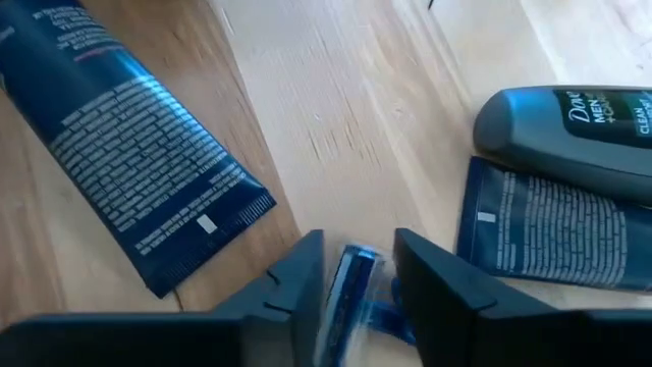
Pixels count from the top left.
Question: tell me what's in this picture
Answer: a gripper is over a wooden surface with two dark blue tubes, a grey dove bottle and a shiny blue object between its fingers.

Question: If you measured straight from point x=76, y=18 to point x=241, y=221 with a ruler, what would you get? Use cm. Number only.
Answer: 7.2

Question: What depth would a depth sensor at the camera report for point x=539, y=226? Use cm. Number only.
Answer: 12.0

Question: How far apart, point to point, are point x=539, y=226 and the grey Dove bottle at x=571, y=128? Use cm. Number only.
Answer: 3.6

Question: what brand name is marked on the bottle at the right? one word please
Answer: dove

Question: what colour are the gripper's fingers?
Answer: the gripper's fingers are black.

Question: Report the depth value at the dark blue packet at x=550, y=245. Use cm. Number only.
Answer: 11.7

